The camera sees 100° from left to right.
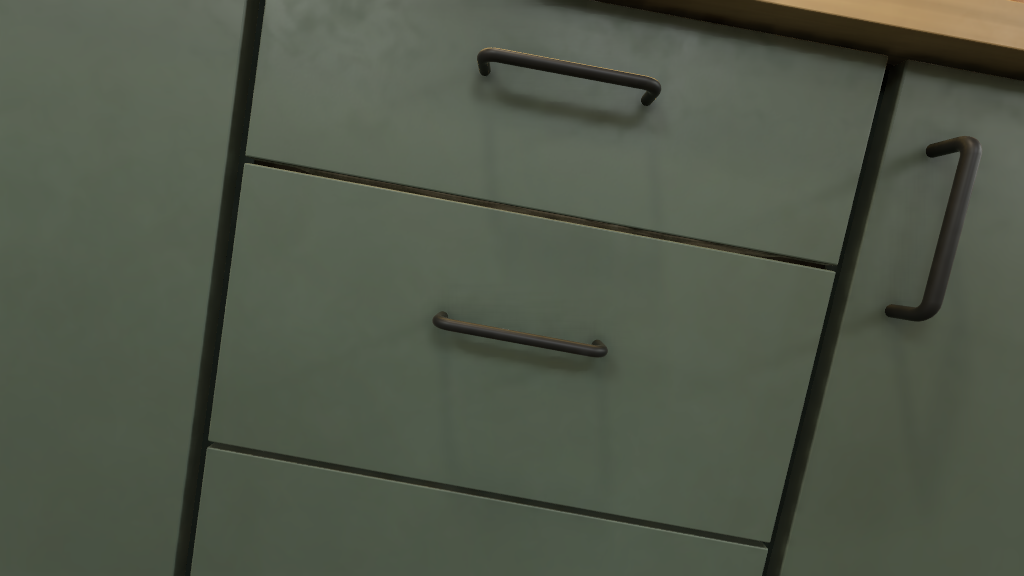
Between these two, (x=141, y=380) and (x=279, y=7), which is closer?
(x=279, y=7)

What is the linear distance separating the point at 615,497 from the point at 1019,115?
0.477 metres

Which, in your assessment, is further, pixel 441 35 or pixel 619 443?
pixel 619 443

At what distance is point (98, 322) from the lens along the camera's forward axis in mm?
388

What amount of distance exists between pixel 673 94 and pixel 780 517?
0.404 m

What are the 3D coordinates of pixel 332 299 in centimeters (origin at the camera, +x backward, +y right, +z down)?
(-38.4, -15.9, 1.0)

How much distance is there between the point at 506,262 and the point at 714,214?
0.185 meters

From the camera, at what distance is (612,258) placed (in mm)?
379

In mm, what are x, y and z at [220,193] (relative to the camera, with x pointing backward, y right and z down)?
(-378, -255, -83)

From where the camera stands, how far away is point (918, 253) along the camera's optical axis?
0.376m

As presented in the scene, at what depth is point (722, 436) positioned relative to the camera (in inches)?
15.37

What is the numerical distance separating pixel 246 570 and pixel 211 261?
11.40 inches

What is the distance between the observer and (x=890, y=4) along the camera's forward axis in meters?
0.334

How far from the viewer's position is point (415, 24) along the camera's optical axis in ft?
1.198

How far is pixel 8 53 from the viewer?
1.215 ft

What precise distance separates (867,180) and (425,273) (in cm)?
39.9

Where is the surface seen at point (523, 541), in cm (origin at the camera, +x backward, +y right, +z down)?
(-40.0, 1.1, 23.5)

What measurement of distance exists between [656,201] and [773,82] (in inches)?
5.44

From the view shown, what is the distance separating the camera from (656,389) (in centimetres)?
38.8

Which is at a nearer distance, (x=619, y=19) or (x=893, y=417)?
(x=619, y=19)

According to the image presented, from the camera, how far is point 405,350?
1.270 ft
